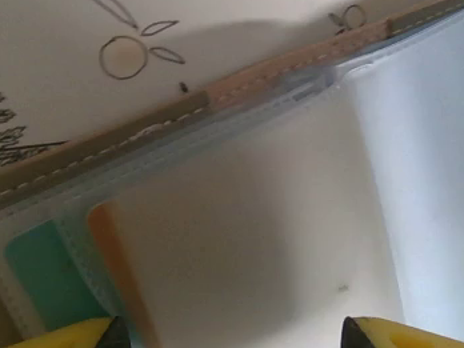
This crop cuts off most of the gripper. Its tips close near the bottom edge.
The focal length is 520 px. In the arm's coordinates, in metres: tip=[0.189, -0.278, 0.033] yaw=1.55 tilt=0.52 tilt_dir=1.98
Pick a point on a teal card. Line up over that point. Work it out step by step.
Teal card: at (42, 278)
Spot straight below the gripper: (210, 314)
Offset right in the image ≈ -0.030 m
Offset up in the image ≈ 0.013 m
Image right, in the arm's axes = (cos(yaw), sin(yaw)) = (cos(1.55), sin(1.55)) = (0.021, 1.000)
Image up, in the arm's axes = (-sin(yaw), cos(yaw)) = (-1.000, 0.021)
Move = offset right × image right + offset up × image up = -0.030 × (0.021, 1.000) + 0.013 × (-1.000, 0.021) = (-0.014, -0.030) m
Target = tip + move = (0.189, -0.278) + (-0.014, -0.030) = (0.175, -0.308) m
Length of the move = √((-0.014)² + (-0.030)²) = 0.033 m
Lined up before moving (within 0.02 m)? 0.033 ≥ 0.02, so no
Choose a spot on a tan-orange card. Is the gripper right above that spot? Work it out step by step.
Tan-orange card: at (144, 276)
Spot straight below the gripper: (210, 314)
Offset right in the image ≈ -0.013 m
Offset up in the image ≈ 0.012 m
Image right, in the arm's axes = (cos(yaw), sin(yaw)) = (cos(1.55), sin(1.55)) = (0.021, 1.000)
Image up, in the arm's axes = (-sin(yaw), cos(yaw)) = (-1.000, 0.021)
Move = offset right × image right + offset up × image up = -0.013 × (0.021, 1.000) + 0.012 × (-1.000, 0.021) = (-0.012, -0.013) m
Target = tip + move = (0.189, -0.278) + (-0.012, -0.013) = (0.177, -0.291) m
Length of the move = √((-0.012)² + (-0.013)²) = 0.018 m
Lined up (within 0.02 m)? 0.018 < 0.02, so yes
